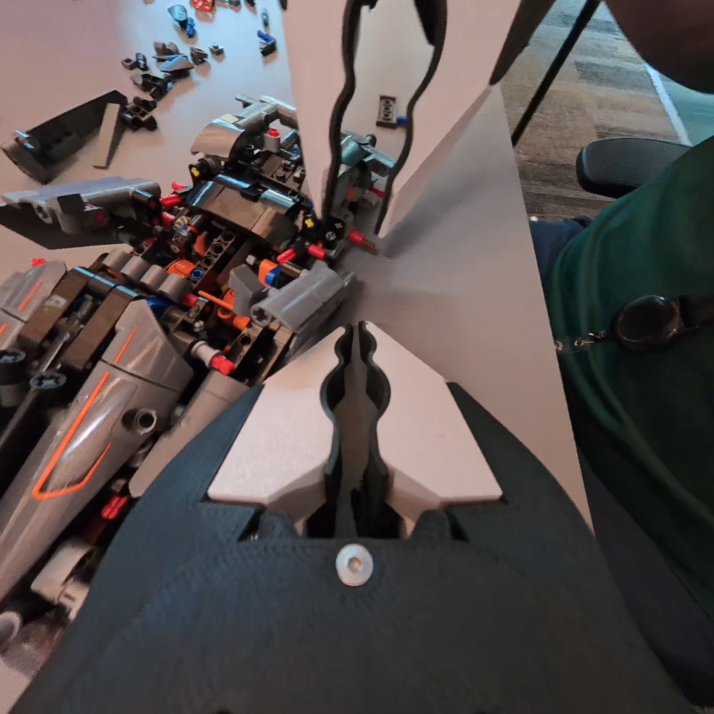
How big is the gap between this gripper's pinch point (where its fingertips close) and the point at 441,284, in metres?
0.072

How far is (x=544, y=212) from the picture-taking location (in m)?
1.246

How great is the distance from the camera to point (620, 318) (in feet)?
0.561

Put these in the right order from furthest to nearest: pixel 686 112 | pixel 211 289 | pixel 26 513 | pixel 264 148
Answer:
pixel 686 112 > pixel 264 148 > pixel 211 289 > pixel 26 513

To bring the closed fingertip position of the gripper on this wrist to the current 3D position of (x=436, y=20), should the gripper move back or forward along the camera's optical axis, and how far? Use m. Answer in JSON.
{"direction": "back", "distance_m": 0.056}

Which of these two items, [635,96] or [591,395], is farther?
[635,96]

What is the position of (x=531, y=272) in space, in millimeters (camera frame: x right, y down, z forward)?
(116, -56, 198)

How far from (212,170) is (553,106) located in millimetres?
2039

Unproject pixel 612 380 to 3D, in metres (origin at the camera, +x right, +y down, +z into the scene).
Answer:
(0.158, 0.015, 0.185)

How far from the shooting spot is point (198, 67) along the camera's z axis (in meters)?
0.234

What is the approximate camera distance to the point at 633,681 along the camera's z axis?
0.041m

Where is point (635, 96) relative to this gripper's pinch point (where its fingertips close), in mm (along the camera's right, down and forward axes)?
(1453, -1346, 1412)

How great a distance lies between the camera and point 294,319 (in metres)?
0.102

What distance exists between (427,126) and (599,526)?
10.17 inches

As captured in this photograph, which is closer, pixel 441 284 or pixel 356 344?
pixel 356 344

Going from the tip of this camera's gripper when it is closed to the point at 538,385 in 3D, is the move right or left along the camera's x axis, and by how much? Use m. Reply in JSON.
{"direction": "right", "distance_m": 0.104}

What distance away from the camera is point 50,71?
21.7 cm

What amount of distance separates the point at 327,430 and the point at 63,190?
132 mm

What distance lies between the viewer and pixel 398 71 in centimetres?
25.6

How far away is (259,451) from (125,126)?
10.39 inches

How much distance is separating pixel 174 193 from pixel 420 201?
0.151 metres

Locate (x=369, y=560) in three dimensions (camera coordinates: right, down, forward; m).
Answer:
(0.002, 0.034, 0.050)

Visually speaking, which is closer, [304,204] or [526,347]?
[304,204]

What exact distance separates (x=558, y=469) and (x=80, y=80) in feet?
1.333

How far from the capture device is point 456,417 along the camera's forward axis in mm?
82

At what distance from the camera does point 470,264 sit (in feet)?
0.642

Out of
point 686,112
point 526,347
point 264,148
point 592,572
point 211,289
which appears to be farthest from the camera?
point 686,112
